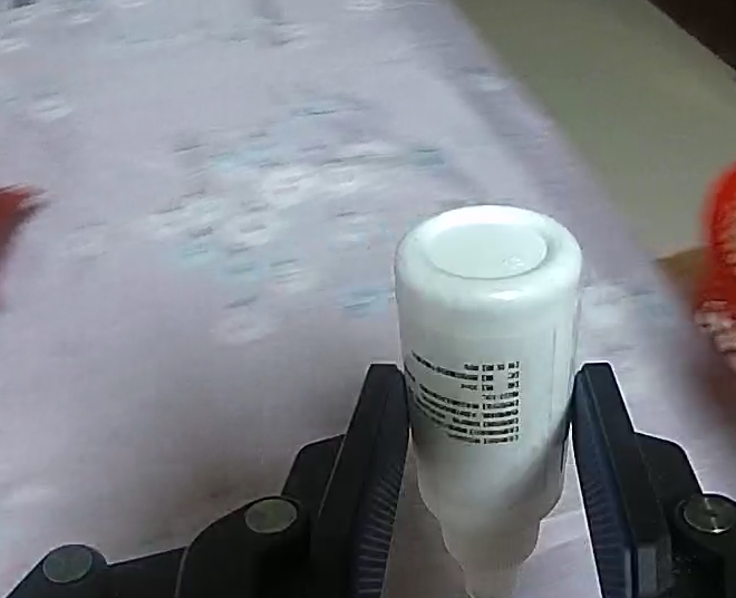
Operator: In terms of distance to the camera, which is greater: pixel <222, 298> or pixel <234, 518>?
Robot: Pixel <222, 298>.
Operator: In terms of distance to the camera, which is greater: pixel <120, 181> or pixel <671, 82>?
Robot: Pixel <671, 82>.
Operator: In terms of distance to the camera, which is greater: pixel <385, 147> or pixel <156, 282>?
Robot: Pixel <385, 147>.
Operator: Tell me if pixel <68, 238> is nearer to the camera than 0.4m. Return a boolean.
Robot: True
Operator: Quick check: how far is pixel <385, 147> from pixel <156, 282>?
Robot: 0.142m.
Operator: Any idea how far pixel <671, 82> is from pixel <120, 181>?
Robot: 2.022m.
